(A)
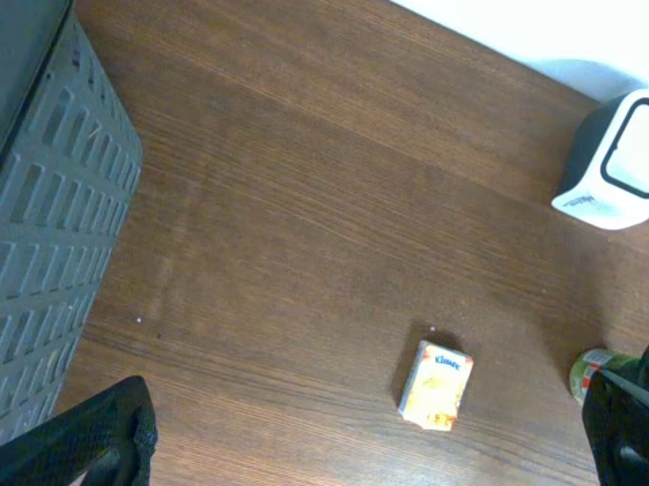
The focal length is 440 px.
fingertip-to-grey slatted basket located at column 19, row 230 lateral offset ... Left 6.1 inches.
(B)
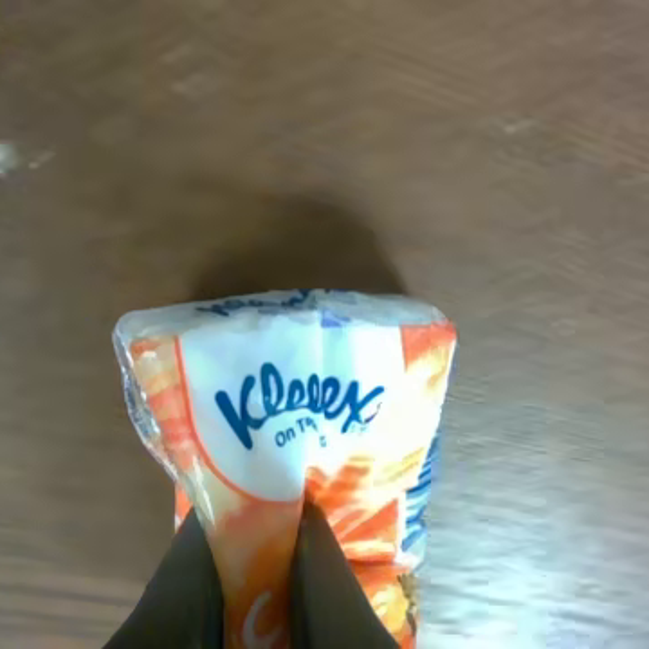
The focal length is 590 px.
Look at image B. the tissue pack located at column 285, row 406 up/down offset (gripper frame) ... Up 1.2 inches.
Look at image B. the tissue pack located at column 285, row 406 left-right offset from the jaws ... Right 0.2 inches.
